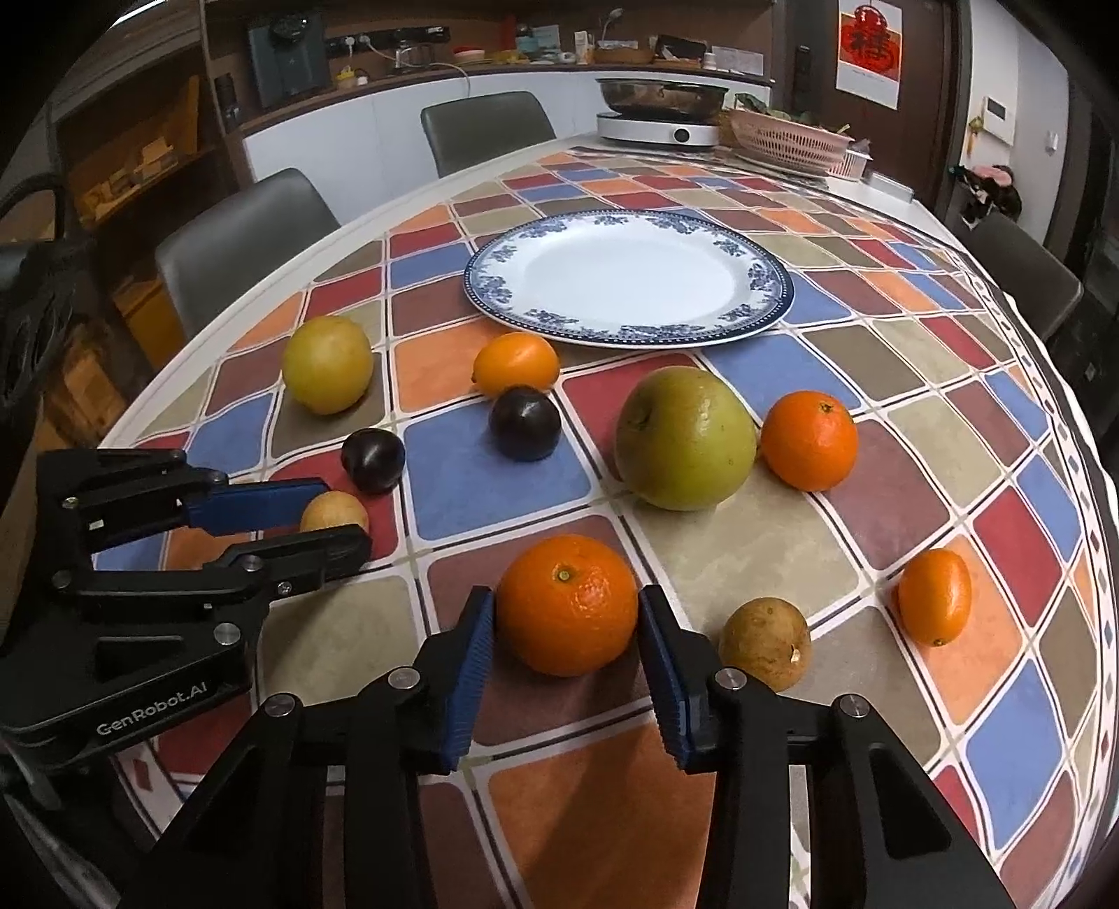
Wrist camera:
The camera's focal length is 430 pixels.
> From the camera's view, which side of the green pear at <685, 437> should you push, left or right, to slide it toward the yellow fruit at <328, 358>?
right
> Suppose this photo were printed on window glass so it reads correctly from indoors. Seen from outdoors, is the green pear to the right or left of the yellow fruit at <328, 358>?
left
